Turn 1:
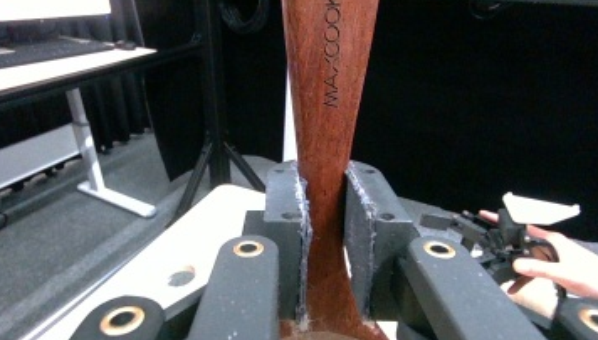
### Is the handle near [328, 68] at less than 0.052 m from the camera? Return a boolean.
False

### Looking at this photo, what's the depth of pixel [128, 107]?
Roughly 2.50 m from the viewpoint.

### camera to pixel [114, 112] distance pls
Looks like 2.42 m.

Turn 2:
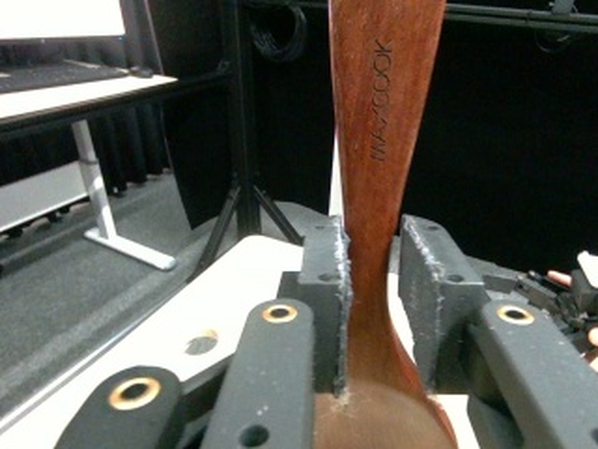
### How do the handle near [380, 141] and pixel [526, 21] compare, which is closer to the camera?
The handle near [380, 141], by the look of it.

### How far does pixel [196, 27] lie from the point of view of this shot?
It's roughly 1.51 m from the lens.

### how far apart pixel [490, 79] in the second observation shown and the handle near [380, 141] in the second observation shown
1.09 m or so.

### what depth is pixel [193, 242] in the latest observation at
2.00 m or so.

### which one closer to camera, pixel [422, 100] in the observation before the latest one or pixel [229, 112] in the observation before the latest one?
Should be pixel [422, 100] in the observation before the latest one.

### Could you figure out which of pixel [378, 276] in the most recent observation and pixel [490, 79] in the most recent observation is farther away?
Pixel [490, 79] in the most recent observation, I'd say.

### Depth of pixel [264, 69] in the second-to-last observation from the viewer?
Maybe 1.33 m.

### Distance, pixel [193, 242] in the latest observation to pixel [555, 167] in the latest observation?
I get 1.56 m.

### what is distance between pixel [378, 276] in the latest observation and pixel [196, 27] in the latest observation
Approximately 1.64 m.

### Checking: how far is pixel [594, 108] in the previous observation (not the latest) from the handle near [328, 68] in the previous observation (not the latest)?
About 1.21 m.

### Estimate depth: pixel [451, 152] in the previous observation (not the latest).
It's roughly 1.17 m from the lens.

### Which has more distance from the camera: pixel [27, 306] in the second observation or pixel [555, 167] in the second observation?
Farther: pixel [27, 306] in the second observation

